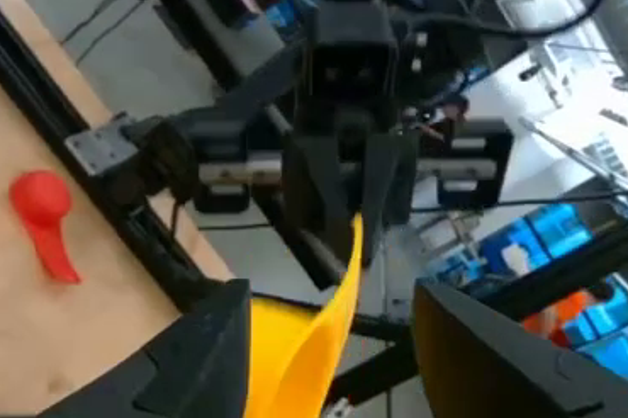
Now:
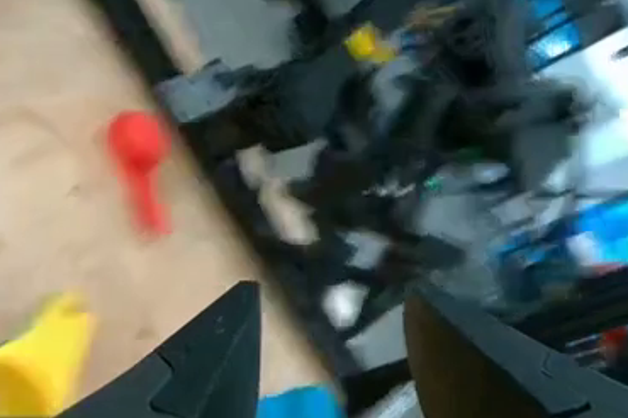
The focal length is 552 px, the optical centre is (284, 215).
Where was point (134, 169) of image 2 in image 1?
[41, 224]
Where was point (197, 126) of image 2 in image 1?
[100, 181]
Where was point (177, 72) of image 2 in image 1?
[81, 127]
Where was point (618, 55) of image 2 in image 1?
[524, 75]
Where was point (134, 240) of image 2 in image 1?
[42, 293]
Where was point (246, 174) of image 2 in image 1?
[158, 219]
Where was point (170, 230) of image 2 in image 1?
[80, 280]
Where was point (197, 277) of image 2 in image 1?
[112, 324]
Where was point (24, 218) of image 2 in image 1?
out of view
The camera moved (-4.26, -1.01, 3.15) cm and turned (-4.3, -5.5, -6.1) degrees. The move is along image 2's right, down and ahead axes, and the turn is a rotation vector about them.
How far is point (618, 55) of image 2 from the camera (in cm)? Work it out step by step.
In image 1: (524, 75)
Lens distortion: small
Corrected for the turn = (524, 75) rotated by (4.3, 5.5, 6.1) degrees = (613, 53)
Shift in x = 613 − 618 = -5 px, too small to triangulate
Depth by eye ≈ 401.5 cm
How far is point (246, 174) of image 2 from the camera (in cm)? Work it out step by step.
In image 1: (158, 219)
Lens distortion: small
Corrected for the turn = (158, 219) rotated by (4.3, 5.5, 6.1) degrees = (215, 167)
Shift in x = 215 − 246 = -31 px
Pixels from centre = 215 − 284 = -69 px
Depth = (focal length × move right − pixels from centre × move ahead) / shift = (552 × (-4.26) − (-69) × 3.15) / (-31) = (-2351.52 − (-217.35)) / (-31) = -2134.17 / (-31) = 68.8 cm
